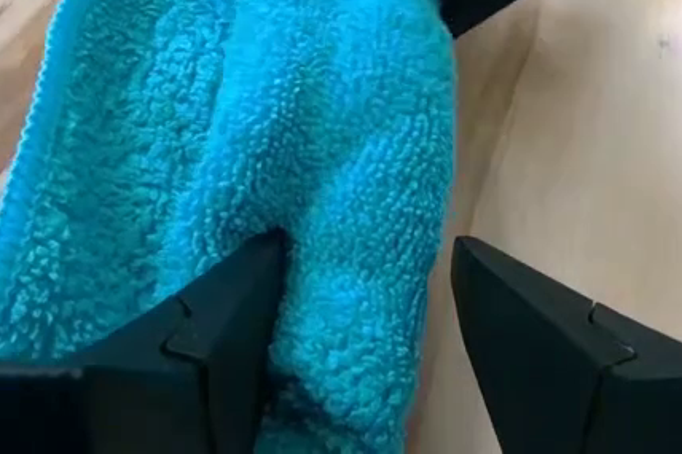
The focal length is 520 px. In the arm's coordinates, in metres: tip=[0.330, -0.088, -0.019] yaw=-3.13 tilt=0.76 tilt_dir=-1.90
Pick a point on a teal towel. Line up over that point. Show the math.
Teal towel: pixel (241, 113)
Going straight down, the gripper lands at: (377, 261)
Offset right in the picture ≈ -0.031 m
Offset up in the picture ≈ 0.027 m
Picture right, in the arm's axes = (cos(yaw), sin(yaw)) = (cos(-3.13), sin(-3.13)) = (-1.000, -0.012)
Picture up, in the arm's axes = (-sin(yaw), cos(yaw)) = (0.012, -1.000)
Move = offset right × picture right + offset up × picture up = -0.031 × (-1.000, -0.012) + 0.027 × (0.012, -1.000) = (0.031, -0.027) m
Target = tip + move = (0.330, -0.088) + (0.031, -0.027) = (0.361, -0.115) m
Length of the move = √(0.031² + (-0.027)²) = 0.041 m
Lined up already (within 0.02 m)? 0.041 ≥ 0.02, so no
